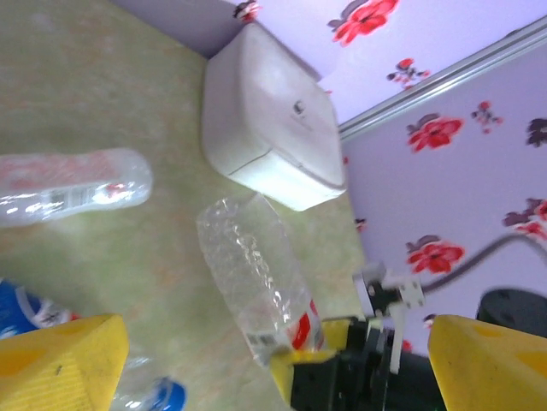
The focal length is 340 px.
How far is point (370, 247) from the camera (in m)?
0.81
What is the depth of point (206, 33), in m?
0.53
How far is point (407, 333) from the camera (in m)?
0.73
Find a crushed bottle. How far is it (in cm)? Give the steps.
Location: (252, 274)
Endpoints: (226, 198), (288, 349)
Size in pixels = sqrt((288 - 226)^2 + (349 - 198)^2) = 163 px
Actual size ≈ 13.9 cm
Depth = focal length * actual size / size in pixels = 340 * 13.9 / 163 = 29.0 cm
